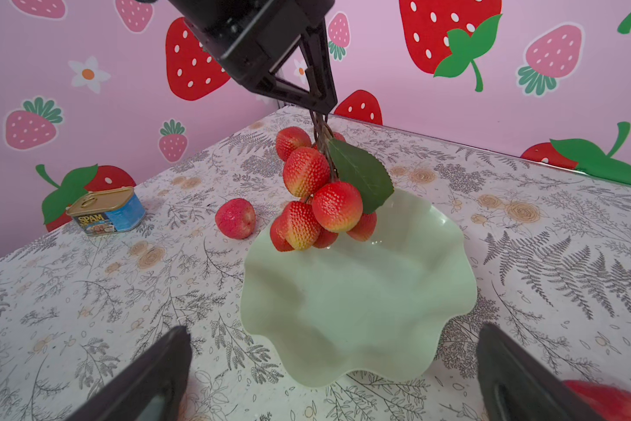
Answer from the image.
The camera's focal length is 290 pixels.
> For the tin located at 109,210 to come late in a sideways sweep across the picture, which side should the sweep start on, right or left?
Right
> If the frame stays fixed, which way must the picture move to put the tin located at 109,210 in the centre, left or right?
Right
